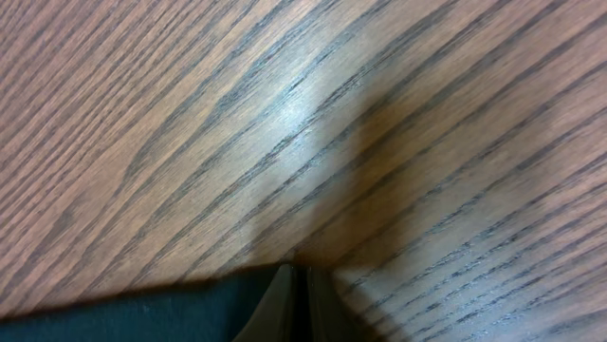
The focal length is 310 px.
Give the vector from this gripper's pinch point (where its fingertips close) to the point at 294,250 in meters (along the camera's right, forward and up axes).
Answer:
(-0.002, 0.010, 0.007)

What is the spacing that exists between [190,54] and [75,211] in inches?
3.08

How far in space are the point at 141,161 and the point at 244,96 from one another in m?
0.046

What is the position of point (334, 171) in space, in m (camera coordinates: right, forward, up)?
(0.011, 0.098, -0.001)

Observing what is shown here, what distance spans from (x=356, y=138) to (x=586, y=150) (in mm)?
62

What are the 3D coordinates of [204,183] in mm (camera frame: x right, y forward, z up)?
(-34, 108, -5)

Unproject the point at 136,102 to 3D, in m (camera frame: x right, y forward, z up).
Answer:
(-0.058, 0.108, 0.024)

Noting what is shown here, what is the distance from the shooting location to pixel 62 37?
0.109 meters

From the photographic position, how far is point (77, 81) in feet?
0.363

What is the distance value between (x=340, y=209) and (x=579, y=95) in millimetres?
72

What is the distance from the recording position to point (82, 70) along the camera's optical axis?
0.110 metres

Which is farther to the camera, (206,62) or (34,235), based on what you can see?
(34,235)

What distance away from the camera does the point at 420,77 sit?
88 millimetres

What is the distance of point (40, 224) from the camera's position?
12.5cm

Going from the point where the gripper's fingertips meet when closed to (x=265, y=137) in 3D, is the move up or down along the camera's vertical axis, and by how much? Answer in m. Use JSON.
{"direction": "up", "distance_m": 0.045}

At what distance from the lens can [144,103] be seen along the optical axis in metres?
0.107

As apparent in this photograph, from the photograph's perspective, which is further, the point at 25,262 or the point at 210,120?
the point at 25,262

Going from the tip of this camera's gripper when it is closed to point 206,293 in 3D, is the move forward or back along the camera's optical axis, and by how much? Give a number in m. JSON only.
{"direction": "forward", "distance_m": 0.020}

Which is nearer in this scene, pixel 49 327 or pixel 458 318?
pixel 458 318

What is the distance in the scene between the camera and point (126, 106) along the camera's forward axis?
109mm

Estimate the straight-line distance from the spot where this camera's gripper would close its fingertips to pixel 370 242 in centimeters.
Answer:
2.6

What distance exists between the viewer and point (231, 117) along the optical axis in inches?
4.00

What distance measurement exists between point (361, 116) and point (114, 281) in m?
0.115

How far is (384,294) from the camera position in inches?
3.99

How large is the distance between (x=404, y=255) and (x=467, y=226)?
2.1 cm
